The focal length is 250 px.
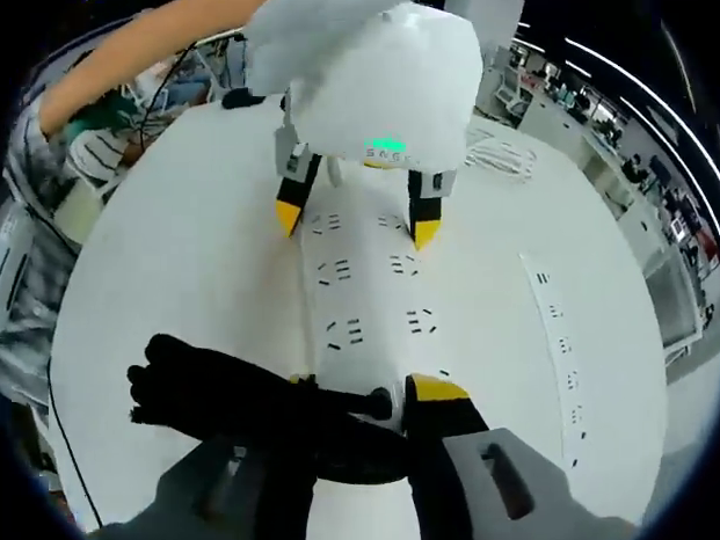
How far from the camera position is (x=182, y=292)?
17.4 cm

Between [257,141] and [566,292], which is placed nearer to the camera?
[566,292]

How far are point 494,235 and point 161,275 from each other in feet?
1.197

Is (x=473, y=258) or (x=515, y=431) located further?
(x=473, y=258)

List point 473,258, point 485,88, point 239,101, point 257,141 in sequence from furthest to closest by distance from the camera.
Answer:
point 485,88 → point 239,101 → point 257,141 → point 473,258

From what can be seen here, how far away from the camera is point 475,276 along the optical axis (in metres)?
0.226

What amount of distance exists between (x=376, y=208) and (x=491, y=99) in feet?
11.376

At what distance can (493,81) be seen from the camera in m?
2.139

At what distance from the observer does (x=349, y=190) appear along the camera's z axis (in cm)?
21.9

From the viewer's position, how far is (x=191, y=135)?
0.314 metres

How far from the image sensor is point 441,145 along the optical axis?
0.201 ft

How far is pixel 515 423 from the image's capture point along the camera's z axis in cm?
15.2

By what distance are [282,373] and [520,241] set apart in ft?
1.000

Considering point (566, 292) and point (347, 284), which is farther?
point (566, 292)

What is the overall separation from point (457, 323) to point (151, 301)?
0.277 metres

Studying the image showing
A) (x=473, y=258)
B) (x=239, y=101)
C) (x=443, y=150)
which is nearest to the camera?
(x=443, y=150)

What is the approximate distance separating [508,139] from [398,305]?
22.48 inches

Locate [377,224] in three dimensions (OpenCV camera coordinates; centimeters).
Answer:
(1.4, -3.8, 20.0)

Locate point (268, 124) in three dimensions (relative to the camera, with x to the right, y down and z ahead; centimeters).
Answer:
(-15.3, -24.3, 33.7)

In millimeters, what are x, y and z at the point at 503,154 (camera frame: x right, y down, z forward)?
(224, -181, 304)

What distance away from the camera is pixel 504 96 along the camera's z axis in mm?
2018

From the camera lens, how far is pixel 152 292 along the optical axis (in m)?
0.167

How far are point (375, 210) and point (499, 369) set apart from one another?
180 mm
